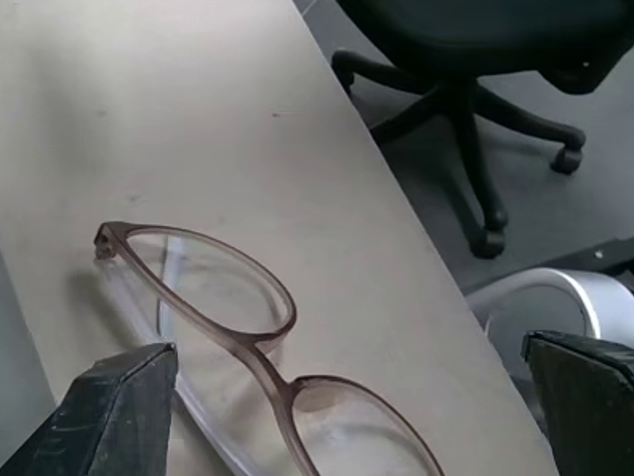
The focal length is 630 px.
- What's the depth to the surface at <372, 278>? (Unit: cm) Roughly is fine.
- It's roughly 19 centimetres from the lens.
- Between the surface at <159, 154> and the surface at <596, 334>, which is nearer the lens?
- The nearer one is the surface at <159, 154>.
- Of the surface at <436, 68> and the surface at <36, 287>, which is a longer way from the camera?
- Farther: the surface at <436, 68>
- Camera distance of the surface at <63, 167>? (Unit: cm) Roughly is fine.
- 19 centimetres.
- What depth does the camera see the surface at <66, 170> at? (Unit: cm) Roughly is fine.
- Approximately 19 centimetres.
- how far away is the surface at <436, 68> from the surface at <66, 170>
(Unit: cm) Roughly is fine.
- Roughly 71 centimetres in a straight line.
